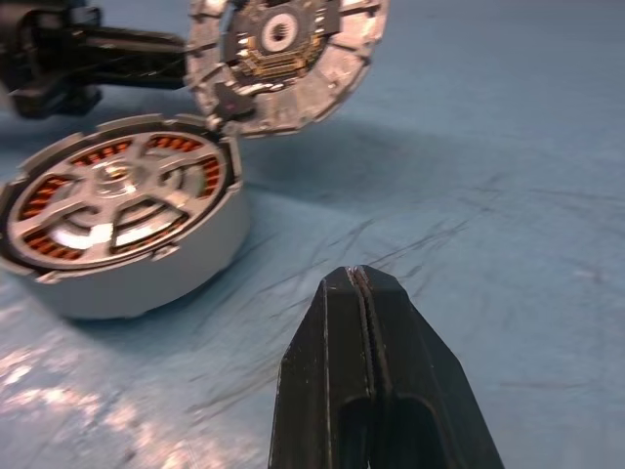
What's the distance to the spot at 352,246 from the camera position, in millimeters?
170 mm.
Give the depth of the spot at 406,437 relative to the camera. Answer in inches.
2.4 in.
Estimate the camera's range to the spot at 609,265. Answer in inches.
6.2 in.
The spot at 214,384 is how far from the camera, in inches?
5.3 in.
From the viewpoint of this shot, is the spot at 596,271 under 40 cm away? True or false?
True.
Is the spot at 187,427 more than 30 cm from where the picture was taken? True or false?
False.
